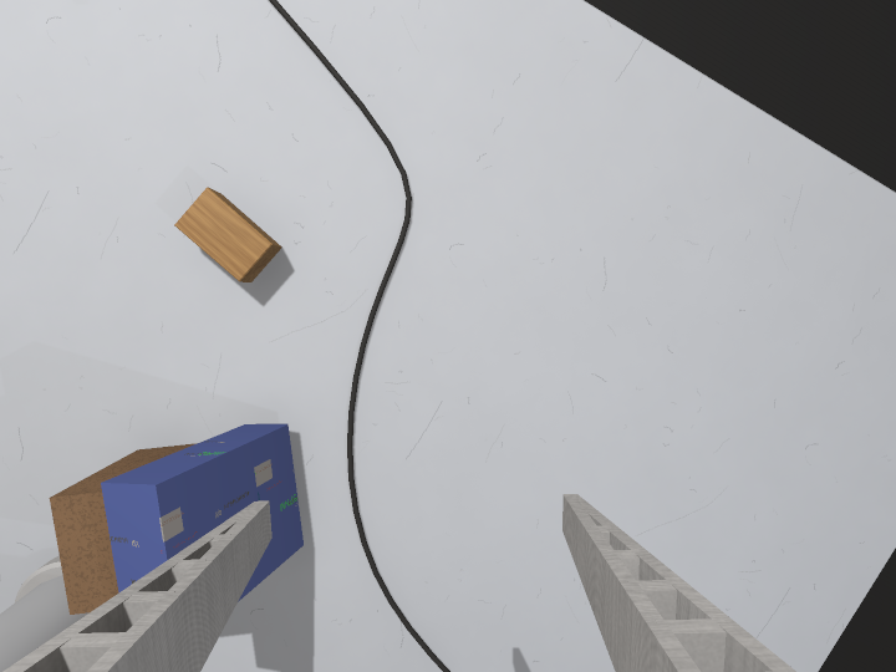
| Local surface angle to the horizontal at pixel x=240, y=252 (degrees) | 0 deg |
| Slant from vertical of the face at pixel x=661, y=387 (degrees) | 90 deg |
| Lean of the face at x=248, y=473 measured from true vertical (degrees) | 20 deg |
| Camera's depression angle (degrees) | 85 deg |
